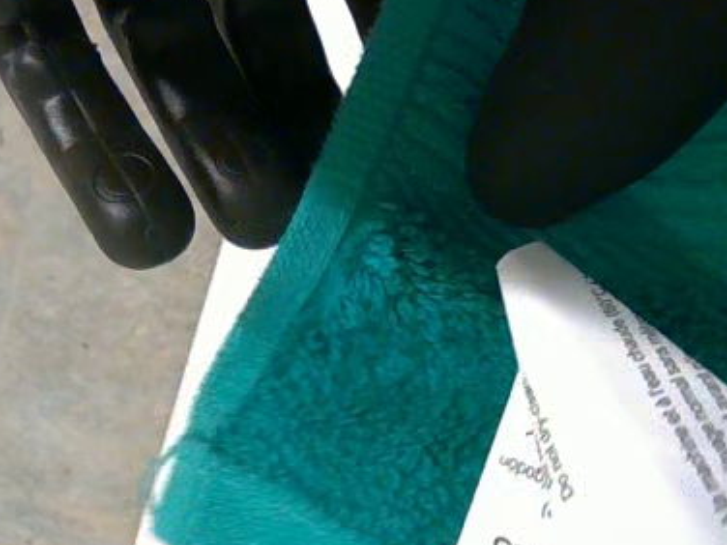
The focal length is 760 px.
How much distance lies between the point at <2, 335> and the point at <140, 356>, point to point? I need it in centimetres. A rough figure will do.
9 cm
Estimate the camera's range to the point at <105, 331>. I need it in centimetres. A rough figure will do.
The camera is 49 cm from the point at <105, 331>.
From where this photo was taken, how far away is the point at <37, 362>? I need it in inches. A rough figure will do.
About 19 in from the camera.
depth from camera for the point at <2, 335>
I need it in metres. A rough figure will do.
0.47 m, roughly.
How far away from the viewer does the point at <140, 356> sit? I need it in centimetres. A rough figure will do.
Its depth is about 50 cm.
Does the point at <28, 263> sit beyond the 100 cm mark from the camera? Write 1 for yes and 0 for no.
0
